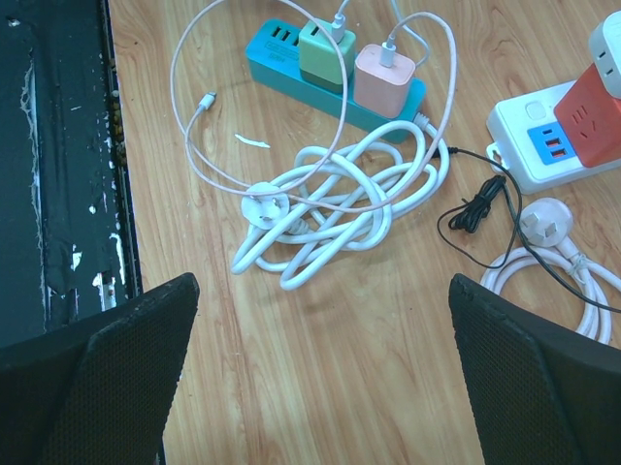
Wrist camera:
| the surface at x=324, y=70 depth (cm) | 32.8 |
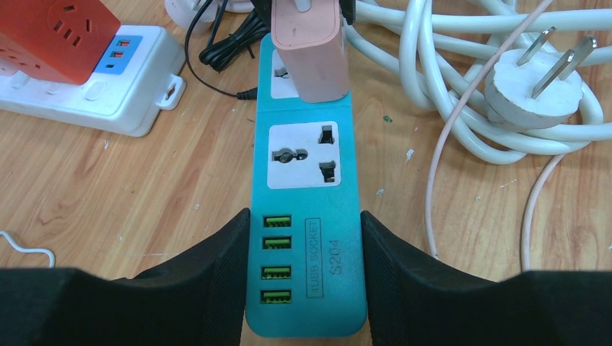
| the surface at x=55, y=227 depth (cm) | 21.7 |
